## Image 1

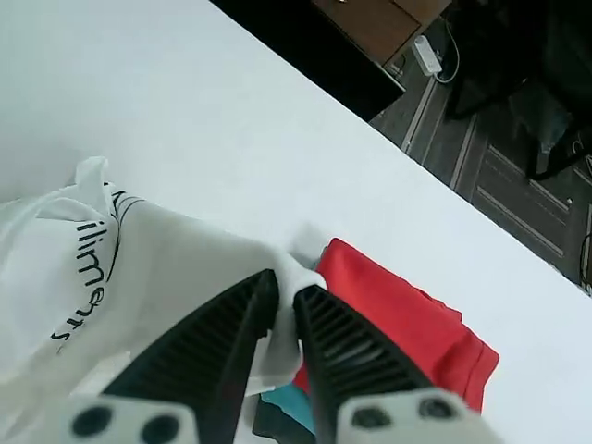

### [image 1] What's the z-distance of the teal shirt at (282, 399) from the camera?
Roughly 30.3 cm.

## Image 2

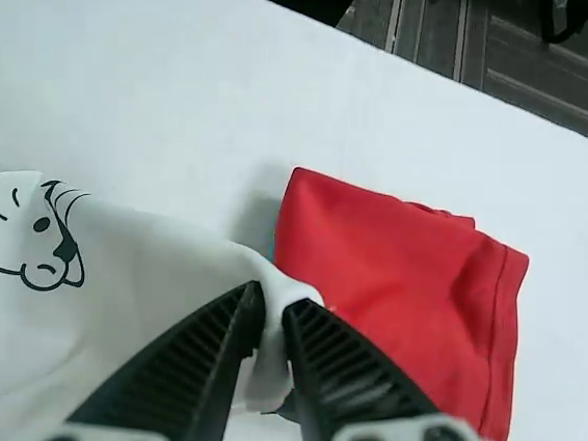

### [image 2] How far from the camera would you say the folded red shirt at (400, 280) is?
The depth is 31.5 cm.

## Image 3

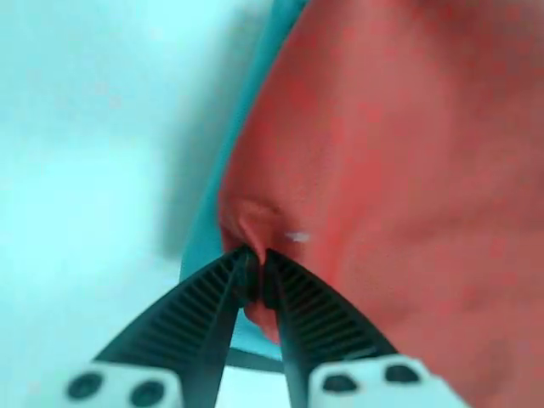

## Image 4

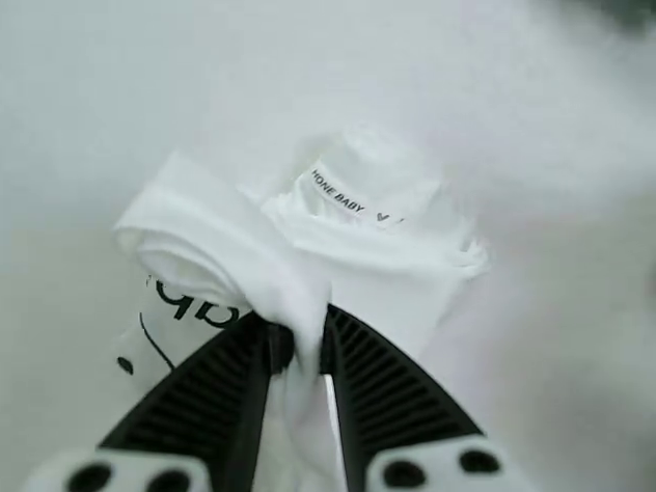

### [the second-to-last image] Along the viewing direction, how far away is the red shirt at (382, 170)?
It's roughly 16.9 cm from the lens.

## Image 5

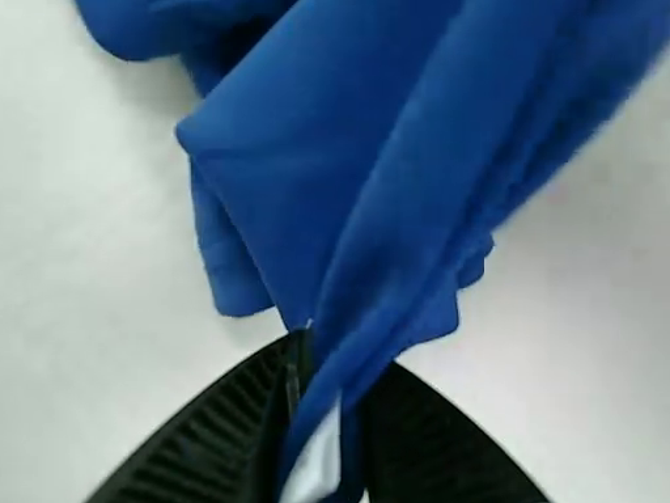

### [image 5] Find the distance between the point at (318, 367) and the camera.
Its depth is about 12.0 cm.

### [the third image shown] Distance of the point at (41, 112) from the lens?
I'd estimate 15.9 cm.

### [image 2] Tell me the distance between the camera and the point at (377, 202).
It's about 32.3 cm away.

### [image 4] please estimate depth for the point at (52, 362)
Somewhere near 26.9 cm.

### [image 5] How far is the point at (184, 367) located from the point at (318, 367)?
Around 8.8 cm.

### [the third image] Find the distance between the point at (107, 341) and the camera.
About 18.1 cm.

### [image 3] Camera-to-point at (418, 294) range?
It's 18.1 cm away.

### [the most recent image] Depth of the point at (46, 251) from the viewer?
I'd say 19.1 cm.

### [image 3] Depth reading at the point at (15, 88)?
Close to 15.6 cm.

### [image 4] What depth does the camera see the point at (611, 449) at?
24.1 cm from the camera.

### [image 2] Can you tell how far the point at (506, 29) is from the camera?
172.5 cm or so.

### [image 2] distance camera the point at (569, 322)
Roughly 40.5 cm.

